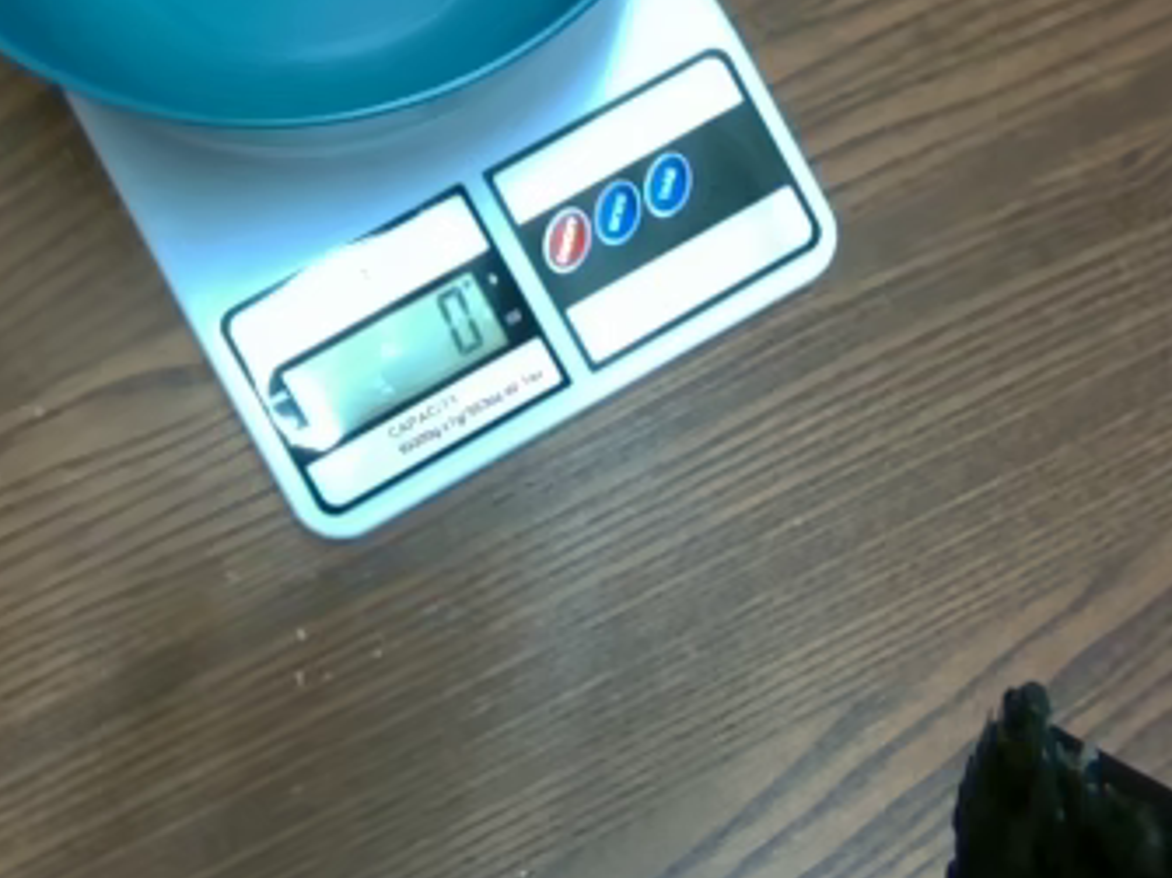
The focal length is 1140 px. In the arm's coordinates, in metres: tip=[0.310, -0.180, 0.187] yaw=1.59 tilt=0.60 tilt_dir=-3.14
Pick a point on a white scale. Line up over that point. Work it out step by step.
White scale: pixel (449, 260)
Where the gripper would land: (429, 607)
Gap right in the picture ≈ 0.004 m
Gap up in the picture ≈ 0.084 m
Picture right, in the arm's axes = (cos(yaw), sin(yaw)) = (cos(1.59), sin(1.59)) = (-0.019, 1.000)
Picture up, in the arm's axes = (-sin(yaw), cos(yaw)) = (-1.000, -0.019)
Move = gap right × picture right + gap up × picture up = 0.004 × (-0.019, 1.000) + 0.084 × (-1.000, -0.019) = (-0.084, 0.002) m
New position = tip + move = (0.310, -0.180) + (-0.084, 0.002) = (0.226, -0.178) m
Length of the move = √((-0.084)² + 0.002²) = 0.084 m
Already lined up (within 0.02 m)? 0.084 ≥ 0.02, so no
